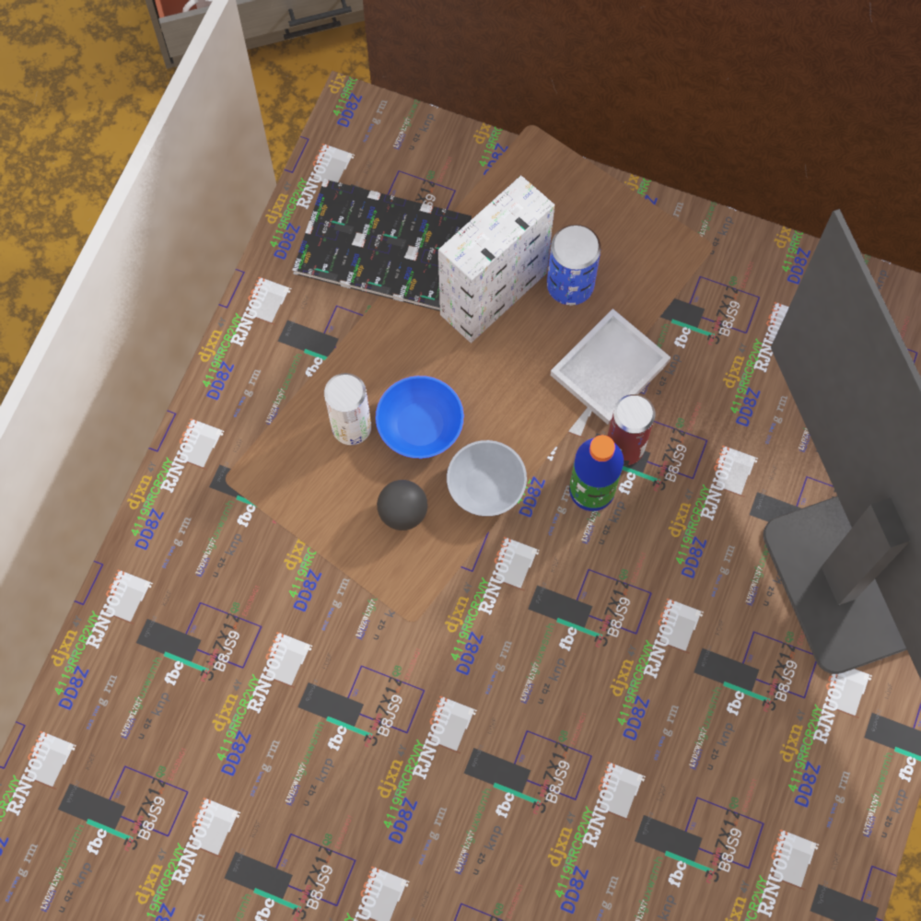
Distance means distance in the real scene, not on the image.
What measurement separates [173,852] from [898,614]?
3.075ft

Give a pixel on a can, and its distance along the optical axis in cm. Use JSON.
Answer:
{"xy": [348, 408], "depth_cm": 204.2}

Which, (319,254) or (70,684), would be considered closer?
(70,684)

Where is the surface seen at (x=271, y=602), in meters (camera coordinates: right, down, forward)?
(-0.247, 0.185, 2.096)

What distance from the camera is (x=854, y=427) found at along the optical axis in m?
1.894

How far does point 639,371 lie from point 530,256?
0.221 metres

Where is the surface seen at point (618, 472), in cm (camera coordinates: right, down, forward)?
(19.9, 1.6, 202.7)

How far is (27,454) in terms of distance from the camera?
2164 millimetres

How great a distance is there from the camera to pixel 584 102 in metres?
2.444

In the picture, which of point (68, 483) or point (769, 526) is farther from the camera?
point (68, 483)

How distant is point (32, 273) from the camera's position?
322.4cm

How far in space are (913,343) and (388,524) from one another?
30.27 inches

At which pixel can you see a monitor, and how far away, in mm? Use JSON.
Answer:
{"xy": [862, 460], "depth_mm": 1902}

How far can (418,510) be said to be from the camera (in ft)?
6.824

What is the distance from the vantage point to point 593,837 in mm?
1997

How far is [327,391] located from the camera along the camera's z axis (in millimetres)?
2048

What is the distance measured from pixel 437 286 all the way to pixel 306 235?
0.202m

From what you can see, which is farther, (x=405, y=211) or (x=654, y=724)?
(x=405, y=211)

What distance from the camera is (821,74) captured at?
2.160m
